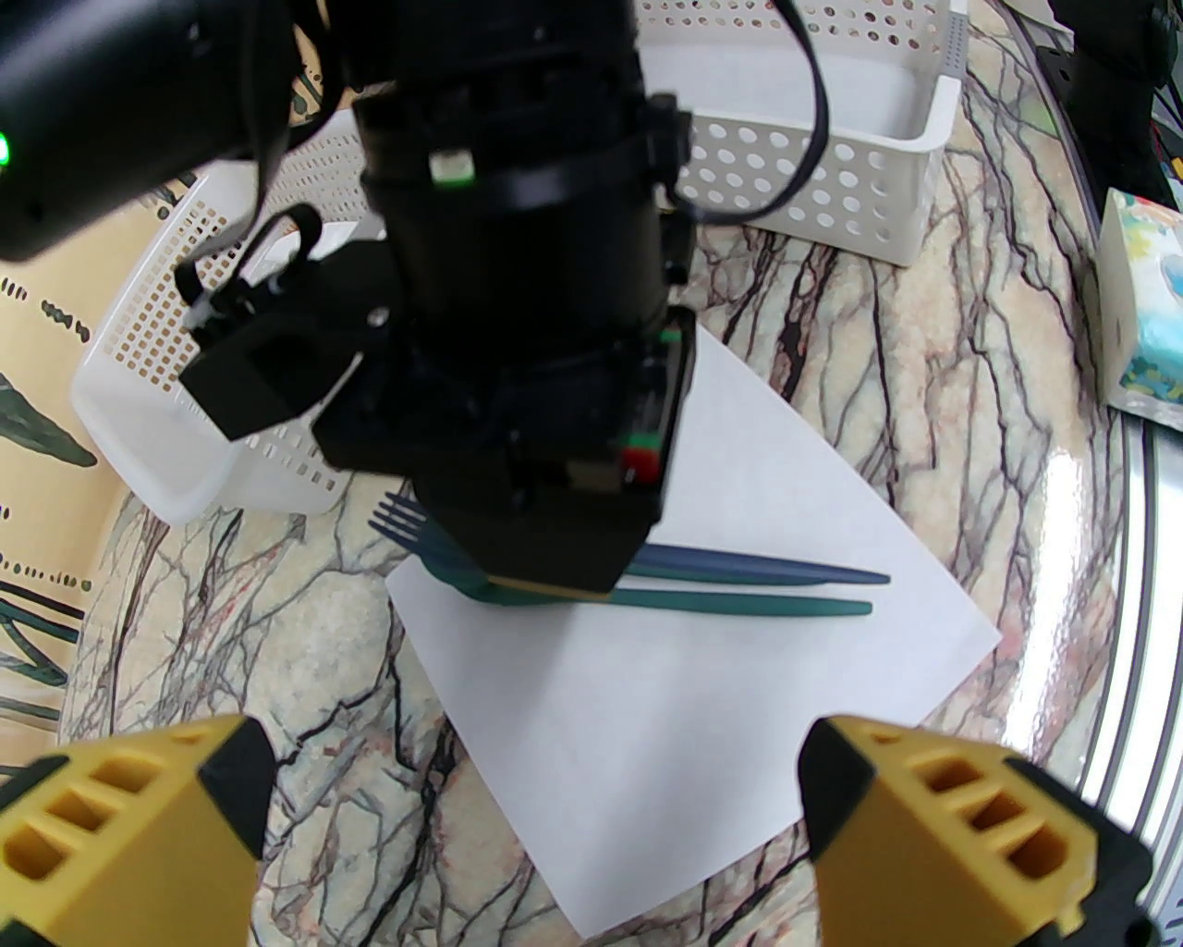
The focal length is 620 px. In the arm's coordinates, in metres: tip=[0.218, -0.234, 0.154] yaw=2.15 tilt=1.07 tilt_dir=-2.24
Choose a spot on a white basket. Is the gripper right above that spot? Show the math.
White basket: at (893, 57)
Where the gripper would land: (700, 743)
Gap right in the picture ~ 0.215 m
Gap up in the picture ~ 0.358 m
Picture right, in the arm's axes = (cos(yaw), sin(yaw)) = (cos(2.15), sin(2.15)) = (-0.547, 0.837)
Picture up, in the arm's axes = (-sin(yaw), cos(yaw)) = (-0.837, -0.547)
Move = gap right * picture right + gap up * picture up = 0.215 * (-0.547, 0.837) + 0.358 * (-0.837, -0.547) = (-0.417, -0.016) m
Goal = tip + move = (0.218, -0.234) + (-0.417, -0.016) = (-0.199, -0.250) m
Distance to move = sqrt((-0.417)**2 + (-0.016)**2) = 0.417 m
Lined up (within 0.02 m)? 0.417 >= 0.02, so no
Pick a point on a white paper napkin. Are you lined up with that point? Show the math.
White paper napkin: at (634, 741)
Where the gripper would land: (700, 743)
Gap right in the picture ~ -0.025 m
Gap up in the picture ~ 0.003 m
Picture right, in the arm's axes = (cos(yaw), sin(yaw)) = (cos(2.15), sin(2.15)) = (-0.547, 0.837)
Picture up, in the arm's axes = (-sin(yaw), cos(yaw)) = (-0.837, -0.547)
Move = gap right * picture right + gap up * picture up = -0.025 * (-0.547, 0.837) + 0.003 * (-0.837, -0.547) = (0.011, -0.023) m
Goal = tip + move = (0.218, -0.234) + (0.011, -0.023) = (0.229, -0.257) m
Distance to move = sqrt(0.011**2 + (-0.023)**2) = 0.025 m
Lined up (within 0.02 m)? 0.025 >= 0.02, so no
